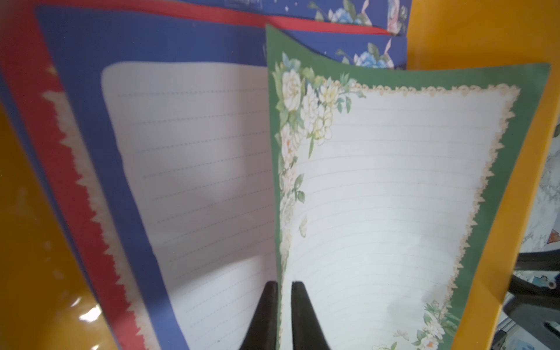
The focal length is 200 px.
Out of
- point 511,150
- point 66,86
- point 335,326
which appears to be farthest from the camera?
point 335,326

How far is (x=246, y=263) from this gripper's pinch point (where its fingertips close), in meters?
0.028

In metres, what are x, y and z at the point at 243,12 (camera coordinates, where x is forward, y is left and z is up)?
(0.081, 0.016, 0.064)

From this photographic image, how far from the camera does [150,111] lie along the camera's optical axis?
2.94 inches

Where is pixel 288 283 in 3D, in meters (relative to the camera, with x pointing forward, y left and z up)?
(0.118, -0.003, -0.059)

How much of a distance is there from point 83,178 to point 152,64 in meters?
0.046

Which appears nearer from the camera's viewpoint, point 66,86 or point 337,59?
point 66,86

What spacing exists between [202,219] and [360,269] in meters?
0.111

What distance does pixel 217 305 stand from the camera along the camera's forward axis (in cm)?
11.1

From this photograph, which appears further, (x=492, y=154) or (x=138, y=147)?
(x=492, y=154)

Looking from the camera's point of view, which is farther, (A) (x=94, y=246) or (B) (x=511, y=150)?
(B) (x=511, y=150)

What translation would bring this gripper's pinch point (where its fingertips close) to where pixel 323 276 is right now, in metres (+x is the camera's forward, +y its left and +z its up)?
(0.035, -0.027, -0.011)

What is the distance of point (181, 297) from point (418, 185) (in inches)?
5.77

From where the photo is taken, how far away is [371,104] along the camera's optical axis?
10.9 centimetres

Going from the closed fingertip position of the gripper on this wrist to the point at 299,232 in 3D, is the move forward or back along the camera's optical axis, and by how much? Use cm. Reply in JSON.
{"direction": "forward", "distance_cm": 2.1}

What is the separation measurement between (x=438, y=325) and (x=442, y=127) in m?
0.131

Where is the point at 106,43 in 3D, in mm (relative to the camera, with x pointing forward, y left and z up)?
(65, 58, 42)

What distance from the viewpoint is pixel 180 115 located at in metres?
0.079

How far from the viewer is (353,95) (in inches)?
4.13

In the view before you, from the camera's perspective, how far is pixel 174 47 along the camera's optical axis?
0.073 metres

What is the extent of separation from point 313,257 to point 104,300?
0.104m

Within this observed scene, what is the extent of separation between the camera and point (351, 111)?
0.353ft

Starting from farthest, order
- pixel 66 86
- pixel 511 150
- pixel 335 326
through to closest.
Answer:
pixel 335 326
pixel 511 150
pixel 66 86

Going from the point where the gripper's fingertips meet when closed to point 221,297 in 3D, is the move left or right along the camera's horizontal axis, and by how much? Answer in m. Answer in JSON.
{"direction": "left", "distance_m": 0.035}

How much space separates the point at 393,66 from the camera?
129 mm

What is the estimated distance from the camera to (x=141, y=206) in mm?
83

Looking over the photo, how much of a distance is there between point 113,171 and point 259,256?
80 mm
